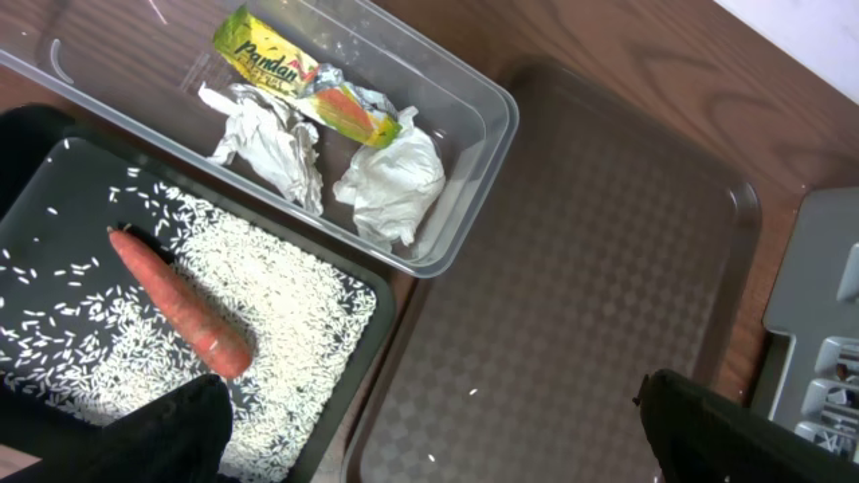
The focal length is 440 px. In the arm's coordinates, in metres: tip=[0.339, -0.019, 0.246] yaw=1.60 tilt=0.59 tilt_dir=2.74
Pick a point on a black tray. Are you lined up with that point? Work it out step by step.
Black tray: at (61, 181)
Spot straight below the gripper: (342, 307)
Offset right in the picture: about -0.191 m
Offset up in the picture: about 0.087 m
Picture right, in the arm's axes = (cos(yaw), sin(yaw)) = (cos(1.60), sin(1.60)) = (-0.029, 1.000)
Picture up, in the arm's axes = (-sin(yaw), cos(yaw)) = (-1.000, -0.029)
Move = offset right * picture right + offset up * picture up = -0.191 * (-0.029, 1.000) + 0.087 * (-1.000, -0.029) = (-0.081, -0.194) m
Goal = tip + move = (0.339, -0.019) + (-0.081, -0.194) = (0.258, -0.213) m
Length of the move = sqrt((-0.081)^2 + (-0.194)^2) = 0.210 m
Lined up (within 0.02 m)? 0.210 >= 0.02, so no
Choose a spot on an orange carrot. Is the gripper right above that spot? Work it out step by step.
Orange carrot: at (181, 315)
Spot straight below the gripper: (342, 307)
Offset right in the picture: about -0.107 m
Offset up in the picture: about -0.003 m
Picture right, in the arm's axes = (cos(yaw), sin(yaw)) = (cos(1.60), sin(1.60)) = (-0.029, 1.000)
Picture up, in the arm's axes = (-sin(yaw), cos(yaw)) = (-1.000, -0.029)
Move = offset right * picture right + offset up * picture up = -0.107 * (-0.029, 1.000) + (-0.003) * (-1.000, -0.029) = (0.006, -0.107) m
Goal = tip + move = (0.339, -0.019) + (0.006, -0.107) = (0.345, -0.126) m
Length of the move = sqrt(0.006^2 + (-0.107)^2) = 0.107 m
Lined up (within 0.02 m)? 0.107 >= 0.02, so no
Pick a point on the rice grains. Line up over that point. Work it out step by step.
Rice grains: at (275, 315)
Spot straight below the gripper: (342, 307)
Offset right in the picture: about -0.048 m
Offset up in the picture: about -0.006 m
Picture right, in the arm's axes = (cos(yaw), sin(yaw)) = (cos(1.60), sin(1.60)) = (-0.029, 1.000)
Picture up, in the arm's axes = (-sin(yaw), cos(yaw)) = (-1.000, -0.029)
Move = offset right * picture right + offset up * picture up = -0.048 * (-0.029, 1.000) + (-0.006) * (-1.000, -0.029) = (0.007, -0.048) m
Goal = tip + move = (0.339, -0.019) + (0.007, -0.048) = (0.346, -0.067) m
Length of the move = sqrt(0.007^2 + (-0.048)^2) = 0.049 m
Lined up already (within 0.02 m)? 0.049 >= 0.02, so no
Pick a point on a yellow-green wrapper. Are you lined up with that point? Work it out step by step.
Yellow-green wrapper: at (302, 82)
Spot straight below the gripper: (342, 307)
Offset right in the picture: about -0.034 m
Offset up in the picture: about 0.163 m
Picture right, in the arm's axes = (cos(yaw), sin(yaw)) = (cos(1.60), sin(1.60)) = (-0.029, 1.000)
Picture up, in the arm's axes = (-sin(yaw), cos(yaw)) = (-1.000, -0.029)
Move = offset right * picture right + offset up * picture up = -0.034 * (-0.029, 1.000) + 0.163 * (-1.000, -0.029) = (-0.162, -0.039) m
Goal = tip + move = (0.339, -0.019) + (-0.162, -0.039) = (0.177, -0.058) m
Length of the move = sqrt((-0.162)^2 + (-0.039)^2) = 0.167 m
Lined up (within 0.02 m)? 0.167 >= 0.02, so no
